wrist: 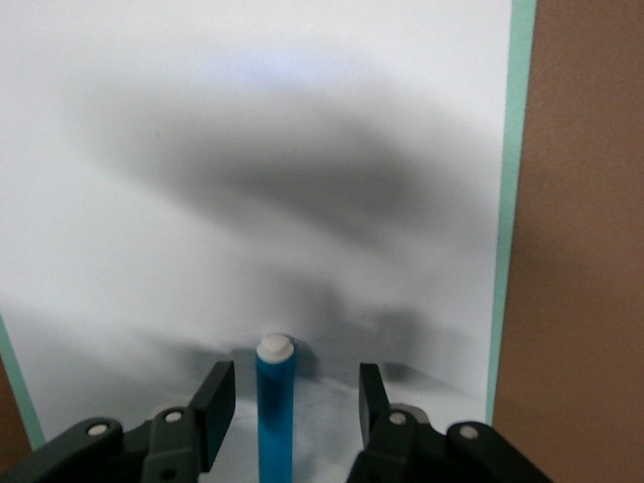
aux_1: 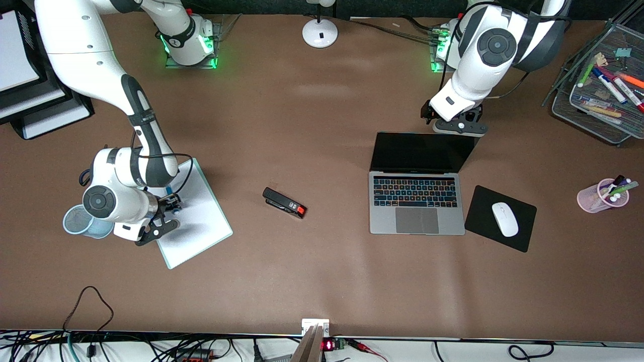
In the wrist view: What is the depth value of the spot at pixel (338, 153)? 14.3 centimetres
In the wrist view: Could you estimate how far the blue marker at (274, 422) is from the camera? 16.4 centimetres
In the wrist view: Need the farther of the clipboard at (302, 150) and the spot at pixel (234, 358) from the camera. The spot at pixel (234, 358)
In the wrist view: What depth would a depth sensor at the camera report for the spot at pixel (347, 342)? 16.6 centimetres
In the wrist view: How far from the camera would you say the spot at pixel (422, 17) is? 12.9 centimetres
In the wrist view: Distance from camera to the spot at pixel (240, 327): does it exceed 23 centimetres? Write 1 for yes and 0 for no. 0
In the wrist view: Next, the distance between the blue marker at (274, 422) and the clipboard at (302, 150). 11.3 centimetres
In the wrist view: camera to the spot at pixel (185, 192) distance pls 14.9 centimetres
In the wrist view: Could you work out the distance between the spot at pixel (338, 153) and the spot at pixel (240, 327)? 8.3 centimetres
